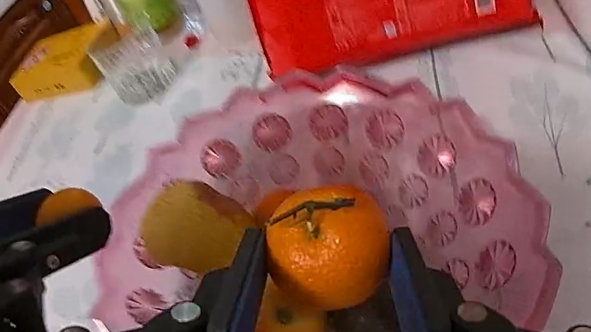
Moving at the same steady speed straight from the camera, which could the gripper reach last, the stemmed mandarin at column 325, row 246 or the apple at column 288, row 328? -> the apple
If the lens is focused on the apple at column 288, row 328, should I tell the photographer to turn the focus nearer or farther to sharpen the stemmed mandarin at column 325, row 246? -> nearer
